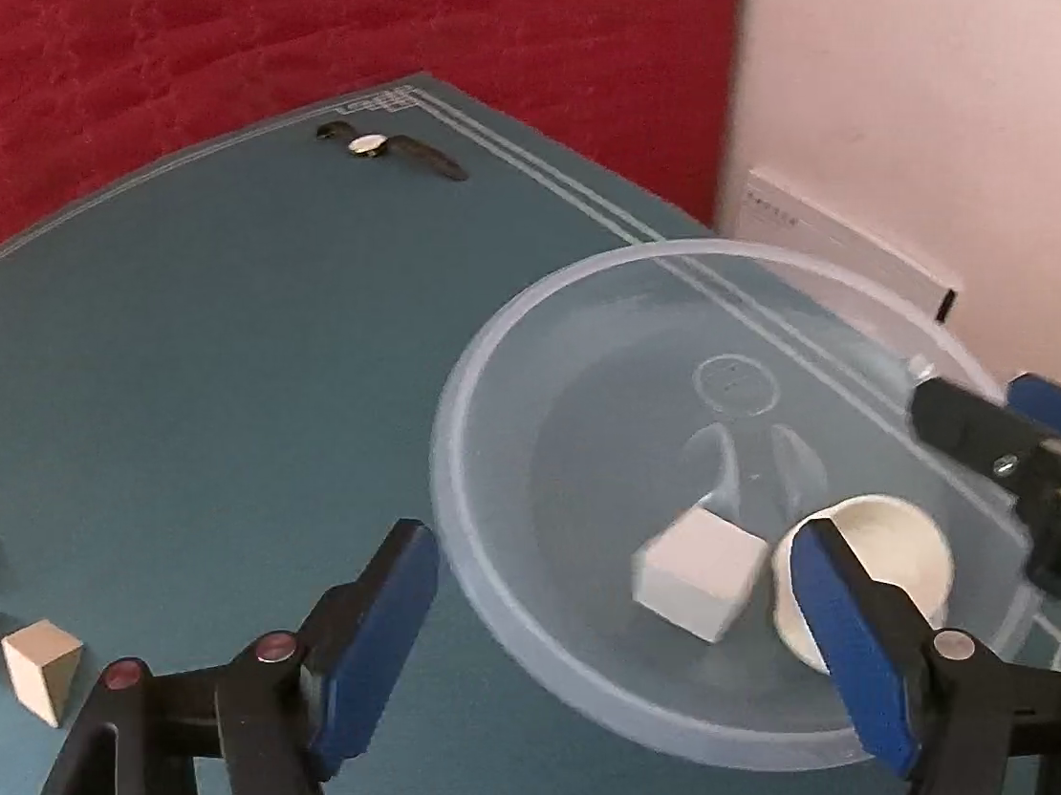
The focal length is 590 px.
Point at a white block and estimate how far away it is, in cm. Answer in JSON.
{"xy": [698, 571], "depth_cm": 15.6}
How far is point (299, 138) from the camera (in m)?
0.434
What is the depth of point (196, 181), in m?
0.378
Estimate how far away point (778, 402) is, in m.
0.246
